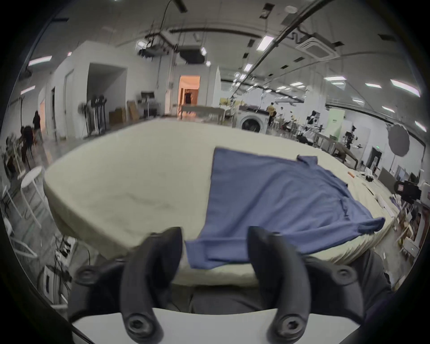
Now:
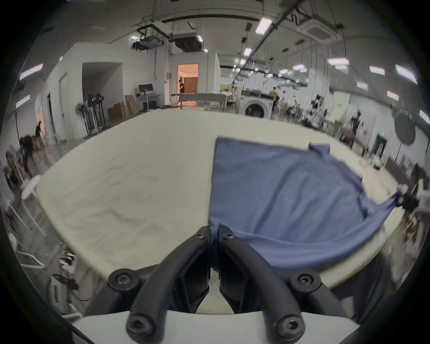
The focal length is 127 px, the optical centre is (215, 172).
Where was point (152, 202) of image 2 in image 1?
[162, 192]
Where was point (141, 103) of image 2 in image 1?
[142, 110]
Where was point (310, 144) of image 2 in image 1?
[298, 156]
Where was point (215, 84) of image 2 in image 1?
[214, 97]
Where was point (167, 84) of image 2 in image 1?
[169, 94]
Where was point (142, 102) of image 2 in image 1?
[143, 109]
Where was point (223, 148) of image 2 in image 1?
[220, 156]
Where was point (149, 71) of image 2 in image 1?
[152, 79]
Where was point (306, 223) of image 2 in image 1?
[288, 215]
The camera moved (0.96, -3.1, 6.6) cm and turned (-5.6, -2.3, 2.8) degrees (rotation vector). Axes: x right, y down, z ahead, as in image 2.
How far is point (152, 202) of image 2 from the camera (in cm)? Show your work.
Match in image 1: (162, 192)
Lens distortion: too large to triangulate
Depth by eye ≈ 20.6 cm
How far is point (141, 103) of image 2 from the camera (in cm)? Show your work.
Match in image 1: (142, 110)
Lens distortion: too large to triangulate
Depth by eye ≈ 465.5 cm
